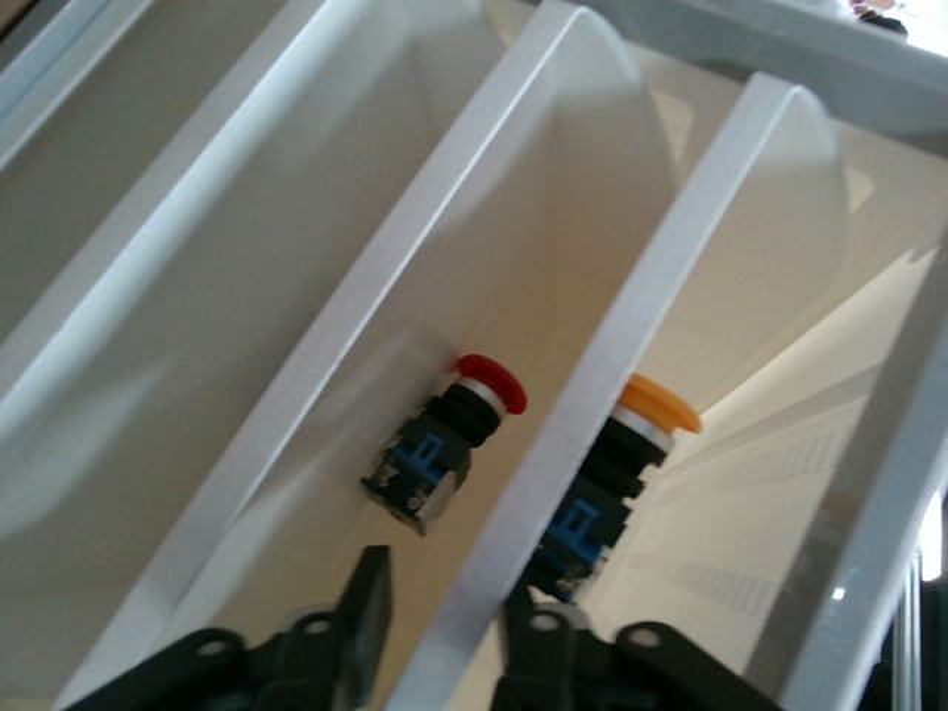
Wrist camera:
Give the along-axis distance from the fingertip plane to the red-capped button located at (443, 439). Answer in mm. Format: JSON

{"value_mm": 94}

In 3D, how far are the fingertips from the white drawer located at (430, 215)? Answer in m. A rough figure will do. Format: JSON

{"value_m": 0.10}

